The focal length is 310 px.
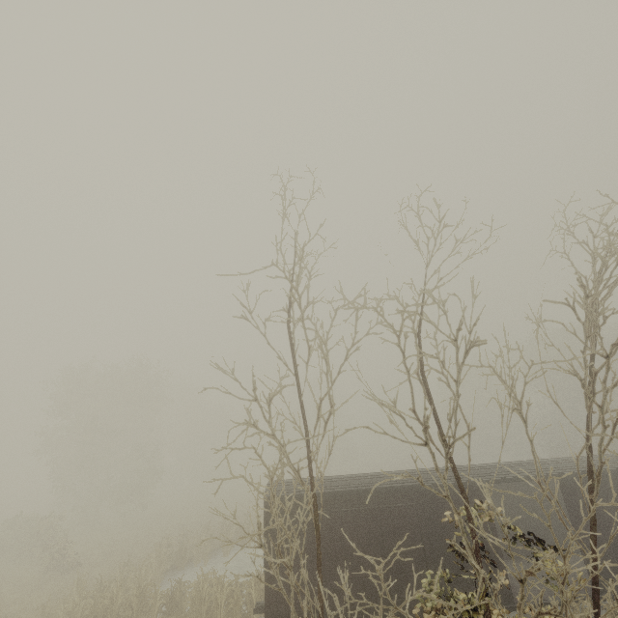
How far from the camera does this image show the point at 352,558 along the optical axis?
10.2 metres

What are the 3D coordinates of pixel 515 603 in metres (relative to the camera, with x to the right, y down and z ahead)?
(6.62, 9.45, 9.93)

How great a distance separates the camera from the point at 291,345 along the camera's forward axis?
20.1ft

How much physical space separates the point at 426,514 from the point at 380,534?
5.69 feet

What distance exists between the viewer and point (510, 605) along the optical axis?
32.1 ft

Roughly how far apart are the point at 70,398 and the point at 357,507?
113ft

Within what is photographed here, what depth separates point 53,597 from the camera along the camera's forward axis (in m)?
16.5

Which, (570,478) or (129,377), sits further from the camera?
(129,377)

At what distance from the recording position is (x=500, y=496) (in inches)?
552

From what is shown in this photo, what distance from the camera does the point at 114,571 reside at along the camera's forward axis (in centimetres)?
1952

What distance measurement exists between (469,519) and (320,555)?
282cm

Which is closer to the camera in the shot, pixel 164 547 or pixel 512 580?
pixel 512 580

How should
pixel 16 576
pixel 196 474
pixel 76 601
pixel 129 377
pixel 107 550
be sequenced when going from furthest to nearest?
pixel 196 474, pixel 129 377, pixel 107 550, pixel 16 576, pixel 76 601

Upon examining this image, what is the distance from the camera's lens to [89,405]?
33.6 metres

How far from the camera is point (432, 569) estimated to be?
10141 millimetres

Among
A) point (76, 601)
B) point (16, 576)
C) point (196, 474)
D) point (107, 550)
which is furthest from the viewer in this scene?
point (196, 474)

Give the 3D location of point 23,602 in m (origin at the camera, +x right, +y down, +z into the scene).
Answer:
(-14.77, 15.18, 16.00)

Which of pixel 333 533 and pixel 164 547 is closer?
pixel 333 533

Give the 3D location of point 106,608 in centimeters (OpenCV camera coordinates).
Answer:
(-821, 1217, 1255)

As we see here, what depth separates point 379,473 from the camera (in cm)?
1262

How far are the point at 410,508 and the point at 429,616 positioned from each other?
260 inches
